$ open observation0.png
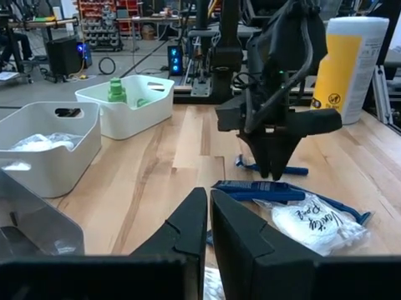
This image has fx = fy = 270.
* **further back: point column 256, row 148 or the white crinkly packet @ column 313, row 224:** point column 256, row 148
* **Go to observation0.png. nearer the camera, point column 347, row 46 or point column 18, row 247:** point column 18, row 247
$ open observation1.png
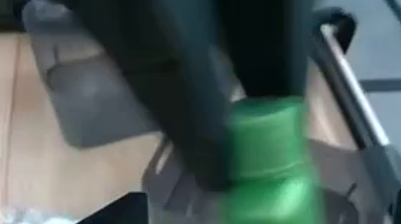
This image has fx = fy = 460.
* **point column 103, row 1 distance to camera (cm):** 10.5
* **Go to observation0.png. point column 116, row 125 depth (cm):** 49.2
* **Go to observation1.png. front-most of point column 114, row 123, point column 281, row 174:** point column 281, row 174
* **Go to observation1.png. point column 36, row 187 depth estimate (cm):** 42.3
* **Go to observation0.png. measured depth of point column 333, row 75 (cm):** 59.1
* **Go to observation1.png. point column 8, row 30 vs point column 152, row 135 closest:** point column 152, row 135
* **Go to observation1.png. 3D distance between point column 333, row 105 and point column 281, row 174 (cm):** 44.2
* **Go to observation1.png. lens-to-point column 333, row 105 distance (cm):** 53.0
